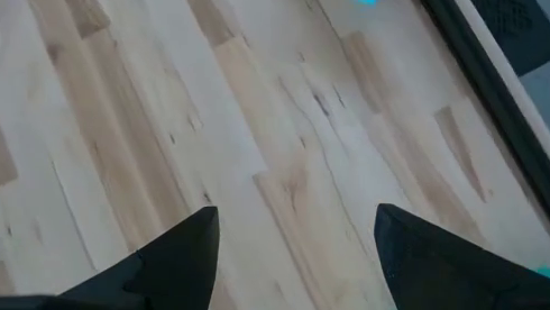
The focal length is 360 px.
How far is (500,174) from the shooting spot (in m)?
0.374

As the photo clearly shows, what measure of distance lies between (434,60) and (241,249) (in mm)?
287

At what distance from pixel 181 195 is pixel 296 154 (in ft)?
0.436

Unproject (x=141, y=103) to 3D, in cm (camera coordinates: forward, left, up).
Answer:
(40.6, 15.0, 5.8)

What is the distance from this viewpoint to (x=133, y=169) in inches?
15.65

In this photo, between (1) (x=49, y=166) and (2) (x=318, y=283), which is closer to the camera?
(2) (x=318, y=283)

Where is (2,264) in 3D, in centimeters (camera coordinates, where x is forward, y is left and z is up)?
(39.4, 30.7, -12.3)

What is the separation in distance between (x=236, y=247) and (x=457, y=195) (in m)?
0.233

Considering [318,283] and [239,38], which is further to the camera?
[239,38]

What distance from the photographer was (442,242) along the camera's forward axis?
7.9cm

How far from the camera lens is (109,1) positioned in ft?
1.388

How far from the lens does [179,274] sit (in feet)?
0.227

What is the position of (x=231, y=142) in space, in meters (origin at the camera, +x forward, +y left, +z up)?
(0.394, 0.047, 0.014)

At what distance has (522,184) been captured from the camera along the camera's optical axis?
37.2 cm

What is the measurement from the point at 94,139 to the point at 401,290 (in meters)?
0.396

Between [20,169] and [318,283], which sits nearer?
[318,283]

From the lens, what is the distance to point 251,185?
38.8 centimetres

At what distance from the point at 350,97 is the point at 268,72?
0.093 meters

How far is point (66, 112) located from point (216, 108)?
0.176 m

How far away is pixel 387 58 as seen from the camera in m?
0.395

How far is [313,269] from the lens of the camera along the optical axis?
0.374 metres
